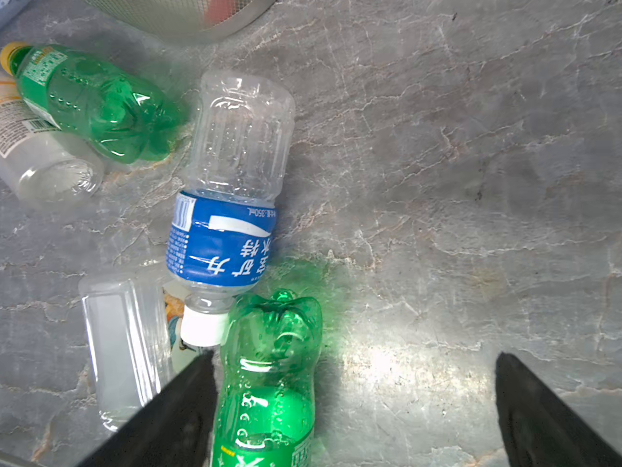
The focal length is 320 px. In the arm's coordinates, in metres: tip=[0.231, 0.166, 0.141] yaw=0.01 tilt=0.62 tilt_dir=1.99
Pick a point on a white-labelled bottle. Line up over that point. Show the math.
White-labelled bottle: pixel (43, 161)
Spot straight below the gripper: (402, 285)
Gap right in the picture ≈ -0.261 m
Gap up in the picture ≈ 0.083 m
Picture right, in the arm's axes = (cos(yaw), sin(yaw)) = (cos(0.01), sin(0.01)) = (1.000, 0.010)
Picture up, in the arm's axes = (-sin(yaw), cos(yaw)) = (-0.010, 1.000)
Move = gap right * picture right + gap up * picture up = -0.261 * (1.000, 0.010) + 0.083 * (-0.010, 1.000) = (-0.262, 0.080) m
Goal = tip + move = (0.231, 0.166) + (-0.262, 0.080) = (-0.031, 0.246) m
Length of the move = sqrt((-0.262)^2 + 0.080^2) = 0.274 m
Lined up before moving (within 0.02 m)? 0.274 >= 0.02, so no
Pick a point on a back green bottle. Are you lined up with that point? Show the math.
Back green bottle: pixel (94, 100)
Spot straight below the gripper: (402, 285)
Gap right in the picture ≈ -0.202 m
Gap up in the picture ≈ 0.118 m
Picture right, in the arm's axes = (cos(yaw), sin(yaw)) = (cos(0.01), sin(0.01)) = (1.000, 0.010)
Picture up, in the arm's axes = (-sin(yaw), cos(yaw)) = (-0.010, 1.000)
Move = gap right * picture right + gap up * picture up = -0.202 * (1.000, 0.010) + 0.118 * (-0.010, 1.000) = (-0.203, 0.116) m
Goal = tip + move = (0.231, 0.166) + (-0.203, 0.116) = (0.028, 0.282) m
Length of the move = sqrt((-0.203)^2 + 0.116^2) = 0.234 m
Lined up (within 0.02 m)? 0.234 >= 0.02, so no
